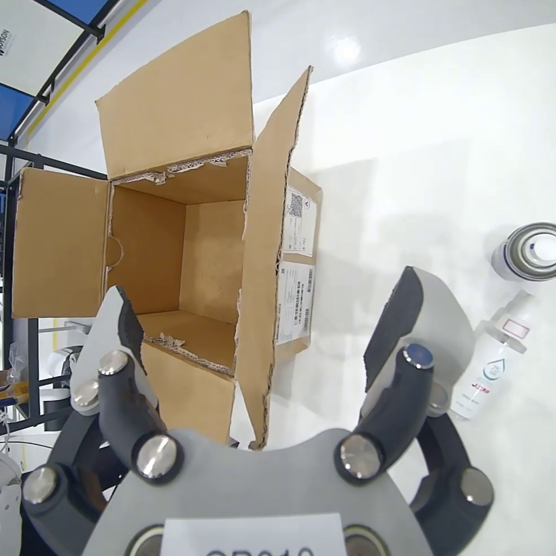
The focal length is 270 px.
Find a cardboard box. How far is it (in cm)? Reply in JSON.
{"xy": [190, 226], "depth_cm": 54.5}
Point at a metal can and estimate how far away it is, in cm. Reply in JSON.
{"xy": [539, 251], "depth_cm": 17.4}
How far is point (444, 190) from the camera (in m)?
0.301
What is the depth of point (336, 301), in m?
0.378
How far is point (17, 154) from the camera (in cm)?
72.5
